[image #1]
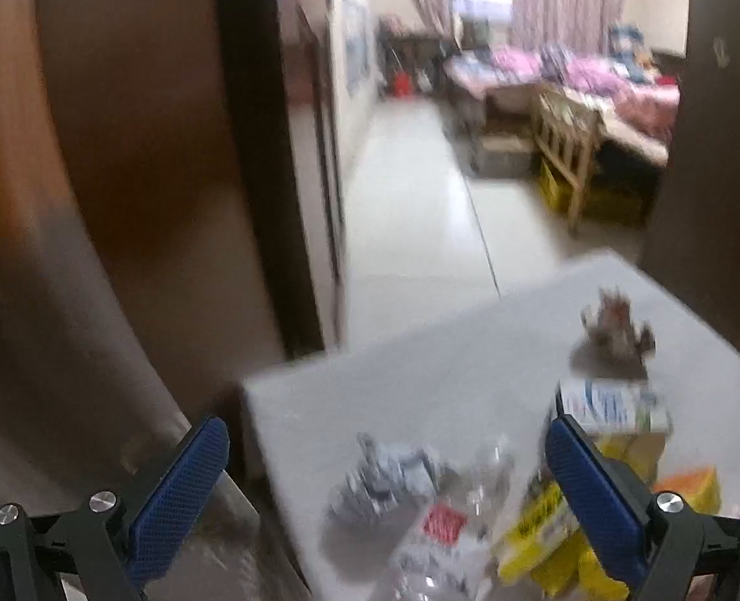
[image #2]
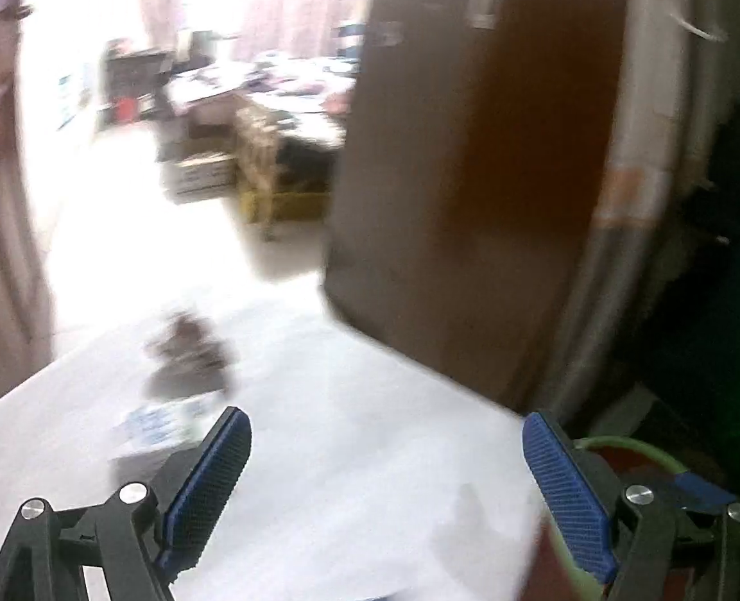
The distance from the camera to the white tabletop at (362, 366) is 455 millimetres.
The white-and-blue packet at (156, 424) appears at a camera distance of 295 millimetres.
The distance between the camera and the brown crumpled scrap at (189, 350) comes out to 374 millimetres.
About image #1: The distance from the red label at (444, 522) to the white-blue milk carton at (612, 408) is 175 millimetres.
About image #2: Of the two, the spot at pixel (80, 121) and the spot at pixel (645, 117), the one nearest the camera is the spot at pixel (645, 117).
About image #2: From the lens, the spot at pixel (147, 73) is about 2934 millimetres away.
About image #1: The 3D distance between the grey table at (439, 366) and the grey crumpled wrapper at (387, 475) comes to 148 millimetres.
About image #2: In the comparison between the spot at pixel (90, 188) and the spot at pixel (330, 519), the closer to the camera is the spot at pixel (330, 519).
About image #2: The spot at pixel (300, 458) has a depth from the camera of 342 millimetres.
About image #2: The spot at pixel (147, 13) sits 2596 millimetres from the camera.
